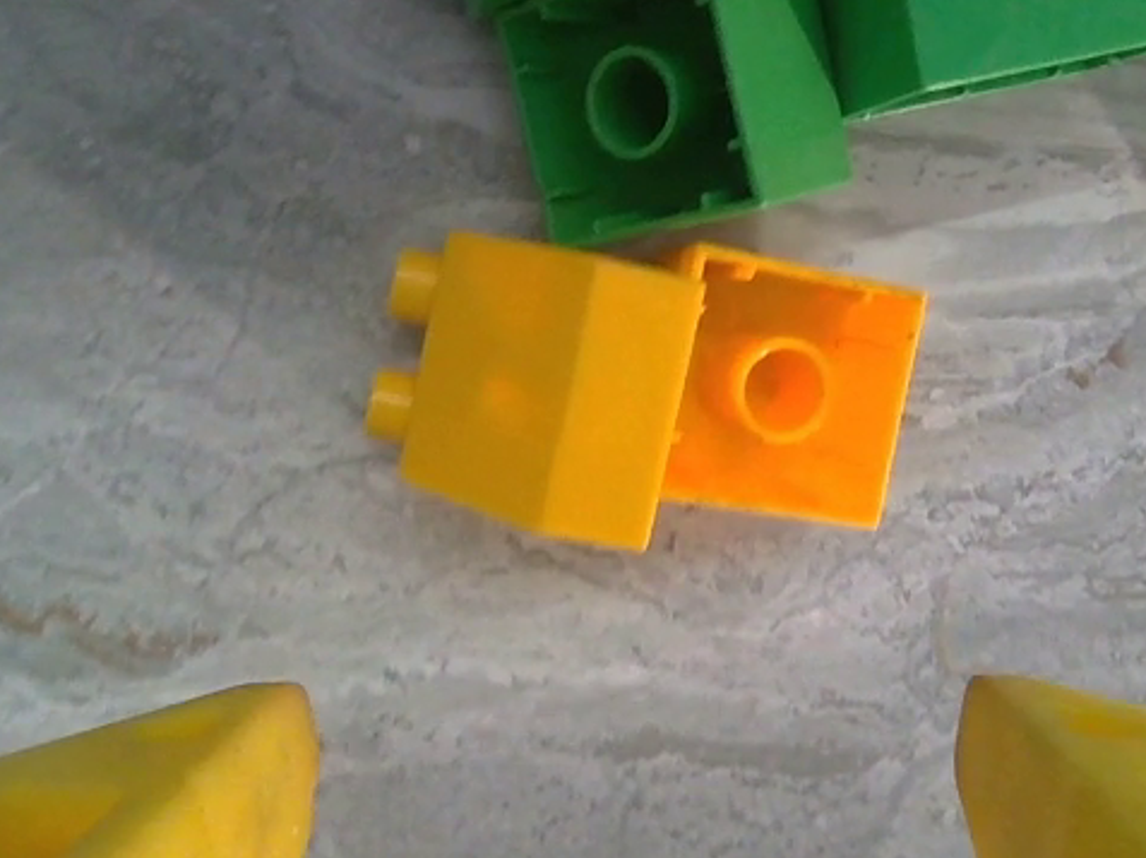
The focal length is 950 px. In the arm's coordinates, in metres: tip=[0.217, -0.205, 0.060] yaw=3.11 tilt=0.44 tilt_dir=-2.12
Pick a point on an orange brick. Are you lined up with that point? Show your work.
Orange brick: pixel (796, 404)
Going straight down, the gripper lands at: (561, 595)
Error right in the picture ~ 0.028 m
Error up in the picture ~ 0.030 m
Picture right, in the arm's axes = (cos(yaw), sin(yaw)) = (cos(3.11), sin(3.11)) = (-1.000, 0.032)
Picture up, in the arm's axes = (-sin(yaw), cos(yaw)) = (-0.032, -1.000)
Move = error right * picture right + error up * picture up = 0.028 * (-1.000, 0.032) + 0.030 * (-0.032, -1.000) = (-0.029, -0.029) m
Target = tip + move = (0.217, -0.205) + (-0.029, -0.029) = (0.188, -0.234) m
Length of the move = sqrt((-0.029)**2 + (-0.029)**2) = 0.041 m
Lined up (within 0.02 m)? 0.041 >= 0.02, so no
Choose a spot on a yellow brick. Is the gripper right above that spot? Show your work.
Yellow brick: pixel (553, 392)
Going straight down, the gripper lands at: (561, 595)
Error right in the picture ~ -0.005 m
Error up in the picture ~ 0.033 m
Picture right, in the arm's axes = (cos(yaw), sin(yaw)) = (cos(3.11), sin(3.11)) = (-1.000, 0.032)
Picture up, in the arm's axes = (-sin(yaw), cos(yaw)) = (-0.032, -1.000)
Move = error right * picture right + error up * picture up = -0.005 * (-1.000, 0.032) + 0.033 * (-0.032, -1.000) = (0.004, -0.033) m
Target = tip + move = (0.217, -0.205) + (0.004, -0.033) = (0.221, -0.238) m
Length of the move = sqrt(0.004**2 + (-0.033)**2) = 0.033 m
Lined up (within 0.02 m)? 0.033 >= 0.02, so no
